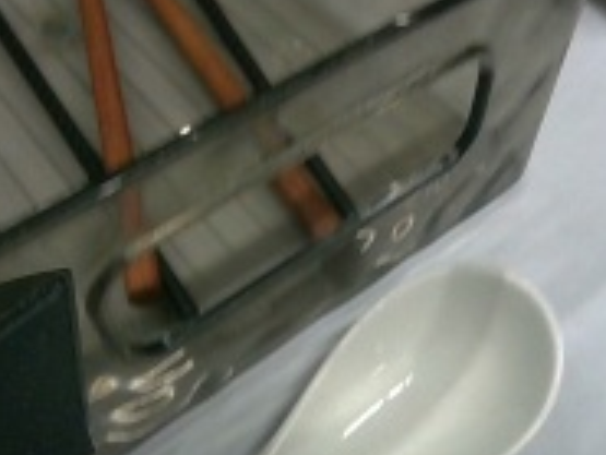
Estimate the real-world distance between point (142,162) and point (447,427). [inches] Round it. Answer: 3in
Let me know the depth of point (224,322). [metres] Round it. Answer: 0.14m
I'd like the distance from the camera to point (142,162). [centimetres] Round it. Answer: 9cm
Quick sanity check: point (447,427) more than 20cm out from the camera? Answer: nope
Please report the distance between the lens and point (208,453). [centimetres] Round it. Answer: 15cm
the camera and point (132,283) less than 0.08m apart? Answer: nope
